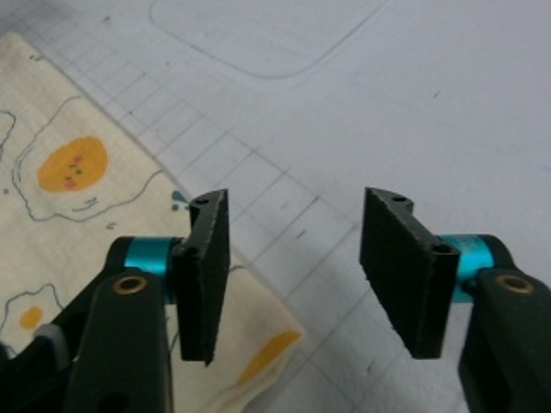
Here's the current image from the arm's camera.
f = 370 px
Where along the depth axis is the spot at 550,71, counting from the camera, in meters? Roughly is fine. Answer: Maybe 0.16 m.
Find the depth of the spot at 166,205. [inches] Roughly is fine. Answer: I'd say 6 in.
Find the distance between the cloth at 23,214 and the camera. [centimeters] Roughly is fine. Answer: Looks like 18 cm.
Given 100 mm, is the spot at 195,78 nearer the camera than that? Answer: No.
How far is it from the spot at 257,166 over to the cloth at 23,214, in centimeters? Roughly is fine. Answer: It's about 12 cm.
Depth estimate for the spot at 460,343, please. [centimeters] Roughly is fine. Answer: It's 12 cm away.
